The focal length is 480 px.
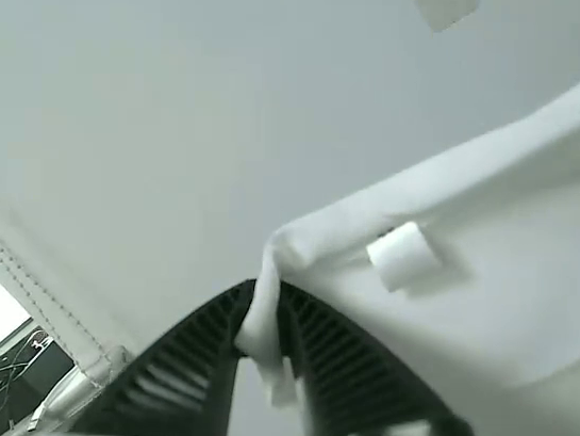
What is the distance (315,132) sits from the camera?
0.502 meters

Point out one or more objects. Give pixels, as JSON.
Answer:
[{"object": "small sewn-in label", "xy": [402, 256]}]

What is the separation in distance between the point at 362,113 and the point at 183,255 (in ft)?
0.841

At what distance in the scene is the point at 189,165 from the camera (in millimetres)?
524

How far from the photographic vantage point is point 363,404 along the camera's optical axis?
0.087 m

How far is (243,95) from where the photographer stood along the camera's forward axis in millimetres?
498

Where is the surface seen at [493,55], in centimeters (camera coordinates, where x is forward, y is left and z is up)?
(47.5, -20.2, 16.1)

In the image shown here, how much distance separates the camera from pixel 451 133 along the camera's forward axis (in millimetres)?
491

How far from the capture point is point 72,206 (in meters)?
0.543

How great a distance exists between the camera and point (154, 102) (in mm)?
507

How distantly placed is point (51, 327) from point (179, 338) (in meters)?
0.519

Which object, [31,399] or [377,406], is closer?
[377,406]

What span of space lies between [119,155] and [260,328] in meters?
0.454

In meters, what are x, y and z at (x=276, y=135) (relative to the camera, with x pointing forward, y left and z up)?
(0.506, 0.015, 0.087)

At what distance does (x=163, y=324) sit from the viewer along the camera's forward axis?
1.906 ft

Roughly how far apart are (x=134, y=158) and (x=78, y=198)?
81 millimetres

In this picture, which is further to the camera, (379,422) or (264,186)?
(264,186)
